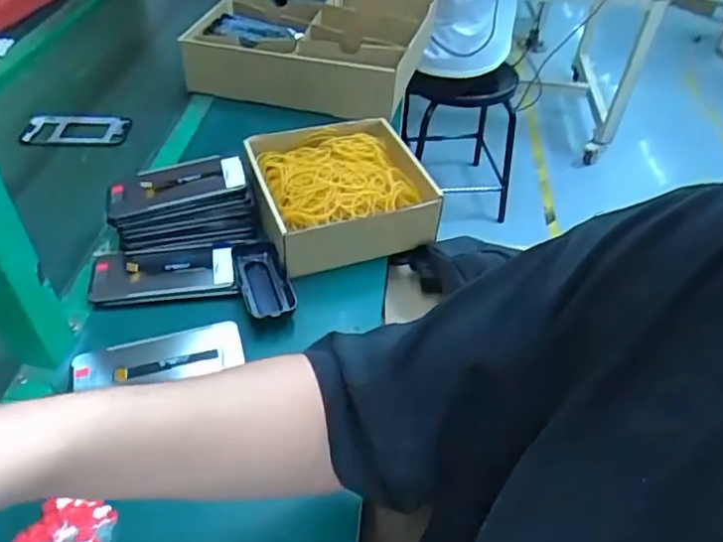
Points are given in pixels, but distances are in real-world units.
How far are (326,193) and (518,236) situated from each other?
5.379 feet

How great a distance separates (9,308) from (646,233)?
0.491 m

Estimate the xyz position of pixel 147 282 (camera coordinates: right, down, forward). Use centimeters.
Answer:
(-23.6, 1.3, 62.6)

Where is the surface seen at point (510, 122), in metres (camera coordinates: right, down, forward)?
(0.541, -0.541, 2.164)

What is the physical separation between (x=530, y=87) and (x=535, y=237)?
57.7 centimetres

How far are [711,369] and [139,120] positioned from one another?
884mm

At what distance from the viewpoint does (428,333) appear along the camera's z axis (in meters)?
0.350

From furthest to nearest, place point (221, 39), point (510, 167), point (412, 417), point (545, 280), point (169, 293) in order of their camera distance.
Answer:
point (510, 167), point (221, 39), point (169, 293), point (412, 417), point (545, 280)

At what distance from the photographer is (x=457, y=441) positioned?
1.054 feet

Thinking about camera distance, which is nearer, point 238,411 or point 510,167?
point 238,411

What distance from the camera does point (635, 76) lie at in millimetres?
2336

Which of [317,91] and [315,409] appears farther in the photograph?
[317,91]

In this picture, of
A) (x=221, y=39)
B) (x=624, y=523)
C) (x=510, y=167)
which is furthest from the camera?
(x=510, y=167)

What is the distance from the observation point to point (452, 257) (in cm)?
67.5

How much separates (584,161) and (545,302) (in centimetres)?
231.1

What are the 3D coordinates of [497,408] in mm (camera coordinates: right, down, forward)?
(69, 71, 304)

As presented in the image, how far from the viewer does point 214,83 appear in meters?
0.912

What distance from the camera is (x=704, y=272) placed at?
243 mm

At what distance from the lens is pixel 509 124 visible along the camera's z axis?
2148 millimetres

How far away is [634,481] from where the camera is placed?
0.231 metres

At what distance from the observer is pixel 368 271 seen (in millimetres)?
690

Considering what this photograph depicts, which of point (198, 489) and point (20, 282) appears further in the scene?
point (20, 282)
